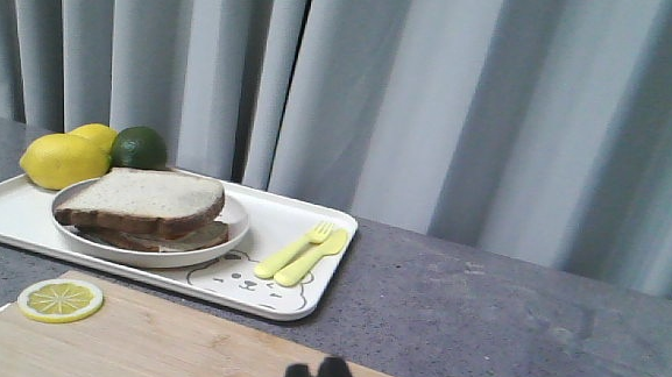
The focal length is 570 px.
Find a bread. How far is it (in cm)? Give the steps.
Pixel: (165, 205)
Edge pixels: (78, 193), (219, 212)
Span in pixels = sqrt((219 - 78)^2 + (212 - 193)^2) = 142 px
Physical span ≈ 14.1 cm
Distance from the camera = focal length * physical span / span in pixels = 570 * 14.1 / 142 = 56.6 cm
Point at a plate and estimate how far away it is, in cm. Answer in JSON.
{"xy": [233, 214], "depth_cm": 65.3}
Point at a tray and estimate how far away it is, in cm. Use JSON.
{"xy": [7, 213], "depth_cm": 58.3}
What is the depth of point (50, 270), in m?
0.51
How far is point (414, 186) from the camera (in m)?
0.74
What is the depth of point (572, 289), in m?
0.66
